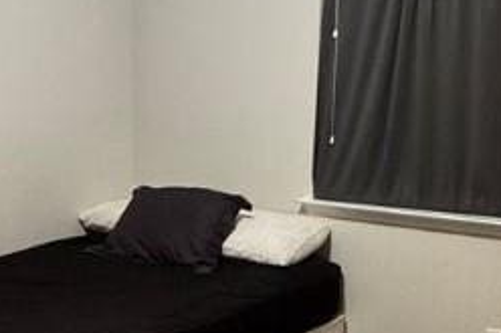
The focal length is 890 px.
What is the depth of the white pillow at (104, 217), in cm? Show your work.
Edge pixels: (77, 221), (131, 199)
Actual size ≈ 29.3 cm
Size in pixels = √((131 − 77)² + (221 − 199)²) = 58 px
Distance from the camera = focal length × actual size ÷ size in pixels = 890 × 29.3 ÷ 58 = 449.6 cm
